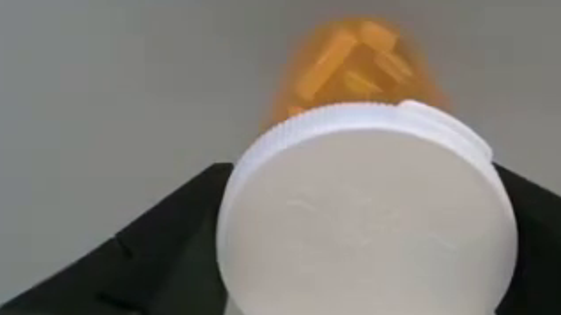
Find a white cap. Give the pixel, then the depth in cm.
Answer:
[367,230], 8.0 cm

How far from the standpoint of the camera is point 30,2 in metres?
0.171

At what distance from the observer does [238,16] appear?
0.534ft

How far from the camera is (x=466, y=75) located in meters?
0.160

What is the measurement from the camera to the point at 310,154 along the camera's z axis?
77 mm

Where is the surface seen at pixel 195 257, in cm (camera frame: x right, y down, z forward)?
(-1.1, 1.3, 7.7)

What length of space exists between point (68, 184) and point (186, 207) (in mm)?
129

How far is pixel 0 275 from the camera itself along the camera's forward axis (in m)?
0.225

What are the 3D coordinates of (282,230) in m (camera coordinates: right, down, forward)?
(0.000, 0.010, 0.081)

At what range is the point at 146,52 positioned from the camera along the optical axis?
173mm

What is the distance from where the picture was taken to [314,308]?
0.279 ft

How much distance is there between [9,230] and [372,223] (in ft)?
0.573

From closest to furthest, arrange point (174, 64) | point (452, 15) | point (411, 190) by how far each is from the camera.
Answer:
point (411, 190) → point (452, 15) → point (174, 64)

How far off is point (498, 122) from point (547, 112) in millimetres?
14

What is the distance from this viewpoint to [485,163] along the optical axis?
7.9cm

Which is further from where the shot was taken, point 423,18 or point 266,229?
point 423,18

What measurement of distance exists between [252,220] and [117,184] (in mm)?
127

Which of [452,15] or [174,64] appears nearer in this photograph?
[452,15]
